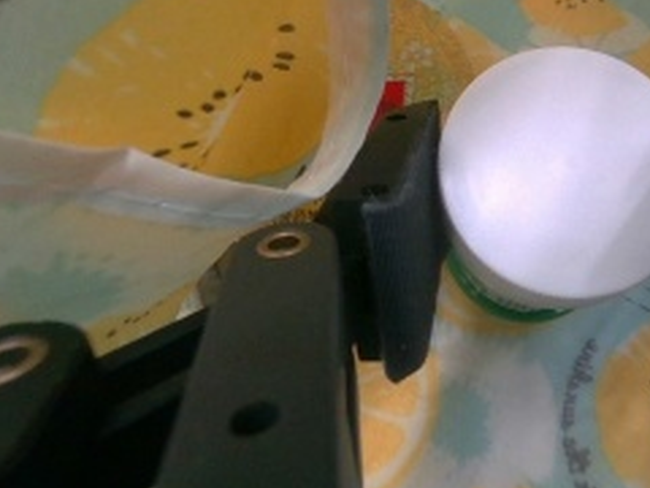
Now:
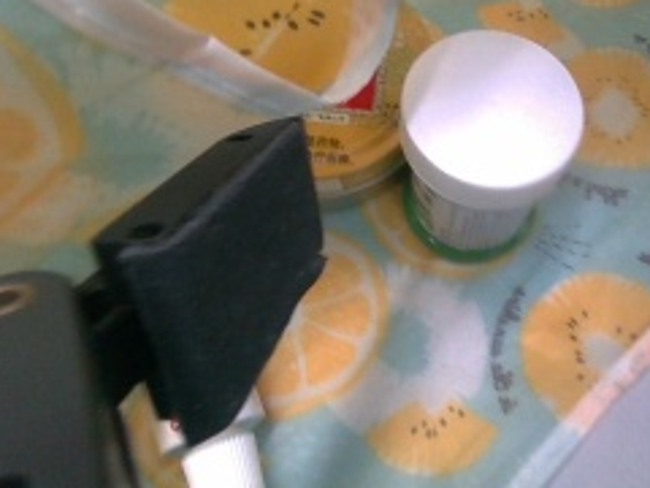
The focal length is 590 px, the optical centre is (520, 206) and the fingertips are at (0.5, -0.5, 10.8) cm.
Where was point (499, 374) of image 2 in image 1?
[573, 453]
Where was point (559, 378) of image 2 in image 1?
[644, 453]
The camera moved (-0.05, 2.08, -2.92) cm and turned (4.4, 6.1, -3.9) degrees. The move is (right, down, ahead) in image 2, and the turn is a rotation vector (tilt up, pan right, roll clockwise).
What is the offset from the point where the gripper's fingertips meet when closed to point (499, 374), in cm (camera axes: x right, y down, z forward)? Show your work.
Same point in image 1: (573, 453)
Lens distortion: small
With the camera's turn undone = (573, 453) rotated by (-4.4, -6.1, 3.9) degrees = (492, 508)
Parallax in y = 508 - 374 = 134 px
Pixels from centre = 508 - 206 = 302 px
Depth = (focal length × move down - pixels from centre × move ahead) / parallax = (590 × 2.08 - 302 × (-2.92)) / 134 = (1227.2 - (-881.84)) / 134 = 2109.04 / 134 = 15.7 cm
Right of the camera = (x - centre x) × depth / focal length = (499 - 520) × 15.7 / 590 = -0.6 cm
Down from the camera = (y - centre y) × depth / focal length = (374 - 206) × 15.7 / 590 = 4.5 cm
From the fingertips = (right, down, depth) - fingertips = (-0.6, 4.5, 15.7) - (0.5, -0.5, 10.8) = (-1.1, 5.0, 4.9) cm
Between the fingers? no
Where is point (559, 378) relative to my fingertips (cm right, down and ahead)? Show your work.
Same point in image 1: (644, 453)
Lens distortion: small
With the camera's turn undone = (644, 453) rotated by (-4.4, -6.1, 3.9) degrees = (564, 510)
Parallax in y = 510 - 378 = 132 px
Pixels from centre = 510 - 206 = 304 px
Depth = (focal length × move down - pixels from centre × move ahead) / parallax = (590 × 2.08 - 304 × (-2.92)) / 132 = (1227.2 - (-887.68)) / 132 = 2114.88 / 132 = 16.0 cm
Right of the camera = (x - centre x) × depth / focal length = (559 - 520) × 16.0 / 590 = 1.1 cm
Down from the camera = (y - centre y) × depth / focal length = (378 - 206) × 16.0 / 590 = 4.7 cm
From the fingertips = (right, down, depth) - fingertips = (1.1, 4.7, 16.0) - (0.5, -0.5, 10.8) = (0.6, 5.2, 5.2) cm
Between the fingers? no
